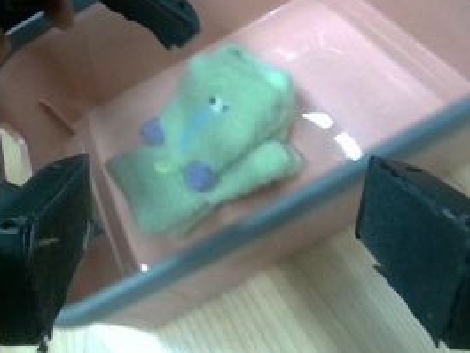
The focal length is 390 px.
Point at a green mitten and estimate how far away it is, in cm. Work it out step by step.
Position in the image: (211, 153)
Opposite edges: (118, 183), (291, 88)
Apparent size = √((291 − 118)² + (183 − 88)²) = 197 px
True size ≈ 10.8 cm
Distance from the camera = focal length × true size ÷ apparent size = 390 × 10.8 ÷ 197 = 21.4 cm
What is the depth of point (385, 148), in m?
0.13
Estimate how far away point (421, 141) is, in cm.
13.3
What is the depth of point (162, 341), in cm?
20.8
